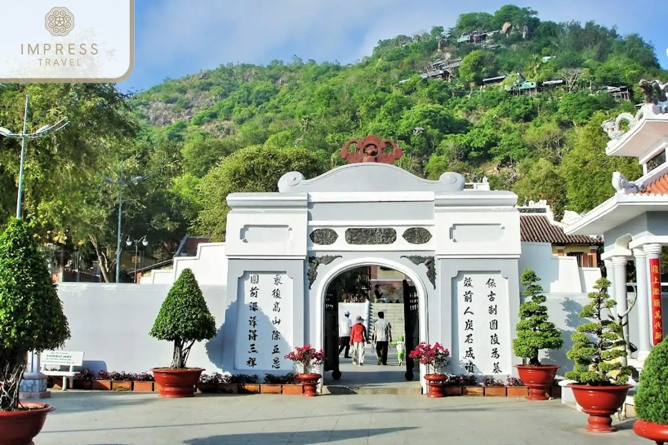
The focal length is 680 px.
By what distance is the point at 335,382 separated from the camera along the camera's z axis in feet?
39.7

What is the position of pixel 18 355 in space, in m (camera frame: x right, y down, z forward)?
(-2.85, 1.20, 6.13)

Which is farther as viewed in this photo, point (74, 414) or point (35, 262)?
point (74, 414)

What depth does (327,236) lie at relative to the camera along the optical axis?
11.7 metres

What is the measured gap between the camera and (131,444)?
6695mm

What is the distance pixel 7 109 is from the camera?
15586mm

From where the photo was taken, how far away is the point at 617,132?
12234 mm

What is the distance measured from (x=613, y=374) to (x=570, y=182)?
18.5 meters

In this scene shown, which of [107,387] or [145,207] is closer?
[107,387]

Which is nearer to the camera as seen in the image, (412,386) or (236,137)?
(412,386)

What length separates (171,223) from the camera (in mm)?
34406

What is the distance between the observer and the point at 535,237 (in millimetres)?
26391

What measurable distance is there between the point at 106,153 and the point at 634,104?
54336 millimetres

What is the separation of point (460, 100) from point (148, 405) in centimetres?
6916

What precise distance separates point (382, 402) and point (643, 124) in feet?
19.6

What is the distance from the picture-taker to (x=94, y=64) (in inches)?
599

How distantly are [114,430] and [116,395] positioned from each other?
353cm

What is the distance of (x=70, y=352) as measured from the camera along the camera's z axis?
1152 cm

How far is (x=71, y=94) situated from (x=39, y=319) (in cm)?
1123

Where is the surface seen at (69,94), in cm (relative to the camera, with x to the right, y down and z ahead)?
(-622, -300, 1595)

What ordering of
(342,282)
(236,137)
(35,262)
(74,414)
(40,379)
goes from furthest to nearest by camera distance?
1. (236,137)
2. (342,282)
3. (40,379)
4. (74,414)
5. (35,262)

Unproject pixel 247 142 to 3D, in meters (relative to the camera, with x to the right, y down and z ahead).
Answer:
(-7.20, -6.74, 56.84)

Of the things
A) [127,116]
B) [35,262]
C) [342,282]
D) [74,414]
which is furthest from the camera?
[342,282]
